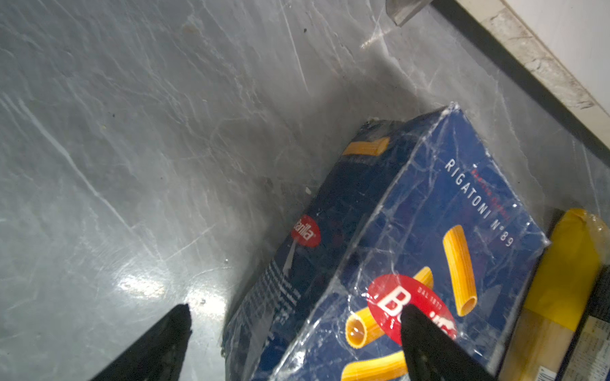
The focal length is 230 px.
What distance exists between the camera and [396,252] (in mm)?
125

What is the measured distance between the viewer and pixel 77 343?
134 millimetres

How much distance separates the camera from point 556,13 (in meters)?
0.15

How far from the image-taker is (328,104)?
0.17 meters

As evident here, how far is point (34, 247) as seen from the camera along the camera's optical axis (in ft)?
0.40

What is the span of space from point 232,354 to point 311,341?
53 millimetres

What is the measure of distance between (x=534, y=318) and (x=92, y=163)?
1.398 feet

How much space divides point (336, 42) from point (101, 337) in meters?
0.25

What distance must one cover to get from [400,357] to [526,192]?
24.4 centimetres

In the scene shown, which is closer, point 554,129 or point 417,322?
point 417,322

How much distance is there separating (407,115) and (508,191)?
0.294 ft

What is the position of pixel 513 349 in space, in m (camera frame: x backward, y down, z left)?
(-0.263, 0.166, -0.233)

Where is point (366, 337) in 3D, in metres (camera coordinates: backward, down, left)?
(-0.128, 0.077, -0.034)

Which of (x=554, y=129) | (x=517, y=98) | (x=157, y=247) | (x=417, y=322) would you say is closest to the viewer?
(x=417, y=322)

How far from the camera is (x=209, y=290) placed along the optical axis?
0.514ft

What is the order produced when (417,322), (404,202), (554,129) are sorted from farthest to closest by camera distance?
1. (554,129)
2. (404,202)
3. (417,322)

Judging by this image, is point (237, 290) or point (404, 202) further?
point (237, 290)

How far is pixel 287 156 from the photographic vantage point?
0.17 m

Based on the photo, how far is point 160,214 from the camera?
0.14 meters

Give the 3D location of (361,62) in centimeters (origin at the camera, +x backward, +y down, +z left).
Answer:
(-18.1, -9.5, -4.4)

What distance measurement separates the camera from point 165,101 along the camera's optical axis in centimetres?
13.8

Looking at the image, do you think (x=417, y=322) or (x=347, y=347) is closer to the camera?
(x=417, y=322)

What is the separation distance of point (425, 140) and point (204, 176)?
13.4cm
